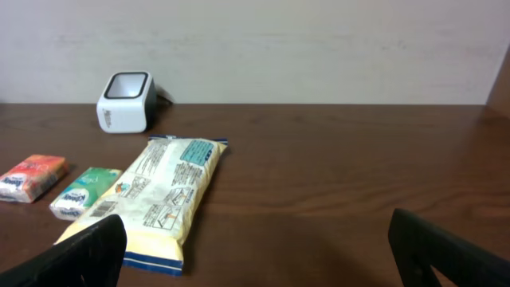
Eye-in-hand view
Q: Suppose the white barcode scanner at (126, 104) stays put and the red-orange packet at (30, 178) gets nudged toward it. Seen from the camera, does the red-orange packet at (30, 178) slide right or left?
A: right
Q: If something is placed just right of the red-orange packet at (30, 178) in the picture, is it on the side of the red-orange packet at (30, 178) that faces the white barcode scanner at (126, 104)?
A: yes
Q: Does dragging the long white snack bag at (154, 194) leftward take it away from the middle of the image?
A: yes
